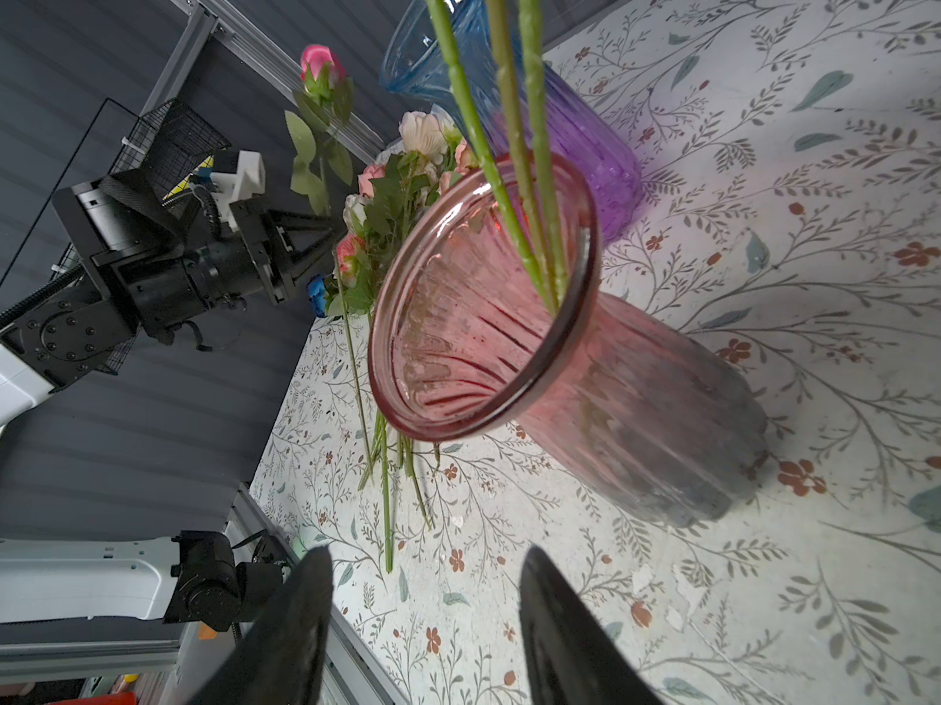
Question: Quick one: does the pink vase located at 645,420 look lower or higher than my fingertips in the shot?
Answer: higher

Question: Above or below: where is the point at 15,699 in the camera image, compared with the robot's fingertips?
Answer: below

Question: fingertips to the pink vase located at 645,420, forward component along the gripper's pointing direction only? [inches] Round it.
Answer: approximately 3 inches

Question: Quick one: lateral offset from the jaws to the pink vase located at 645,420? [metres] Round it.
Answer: 0.09 metres to the right

